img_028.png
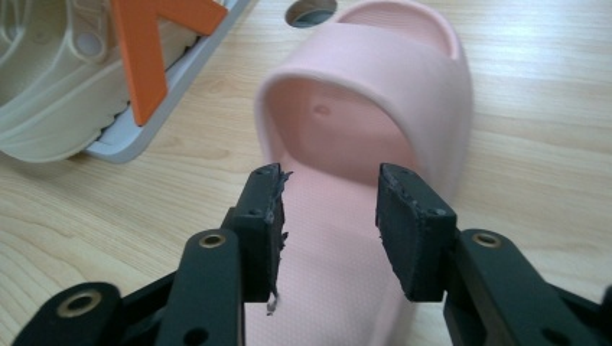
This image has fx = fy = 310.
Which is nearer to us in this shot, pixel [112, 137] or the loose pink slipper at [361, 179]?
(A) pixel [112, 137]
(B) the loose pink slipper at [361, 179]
B
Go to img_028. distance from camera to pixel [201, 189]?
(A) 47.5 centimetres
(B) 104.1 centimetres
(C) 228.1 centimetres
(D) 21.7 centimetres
D
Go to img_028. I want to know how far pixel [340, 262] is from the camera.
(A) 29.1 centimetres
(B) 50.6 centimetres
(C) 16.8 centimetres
C
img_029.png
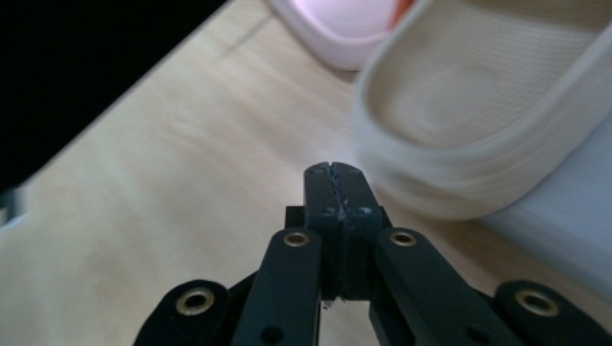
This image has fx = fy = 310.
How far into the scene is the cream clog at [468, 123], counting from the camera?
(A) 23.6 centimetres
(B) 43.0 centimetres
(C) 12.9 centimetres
C
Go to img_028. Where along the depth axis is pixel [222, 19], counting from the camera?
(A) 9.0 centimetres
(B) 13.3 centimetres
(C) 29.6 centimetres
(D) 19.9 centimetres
C
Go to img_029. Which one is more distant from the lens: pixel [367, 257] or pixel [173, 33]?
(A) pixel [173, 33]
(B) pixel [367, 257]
A
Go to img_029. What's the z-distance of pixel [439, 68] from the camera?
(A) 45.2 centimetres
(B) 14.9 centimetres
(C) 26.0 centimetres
B
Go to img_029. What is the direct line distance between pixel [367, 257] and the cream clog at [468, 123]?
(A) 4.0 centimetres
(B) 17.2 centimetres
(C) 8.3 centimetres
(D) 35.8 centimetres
C
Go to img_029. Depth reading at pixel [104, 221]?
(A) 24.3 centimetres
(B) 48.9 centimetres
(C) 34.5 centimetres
A
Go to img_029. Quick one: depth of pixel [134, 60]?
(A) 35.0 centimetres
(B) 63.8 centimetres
A
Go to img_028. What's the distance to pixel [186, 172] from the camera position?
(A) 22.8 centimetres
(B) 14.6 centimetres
A
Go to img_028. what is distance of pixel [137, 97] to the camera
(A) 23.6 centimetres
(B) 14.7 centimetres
A
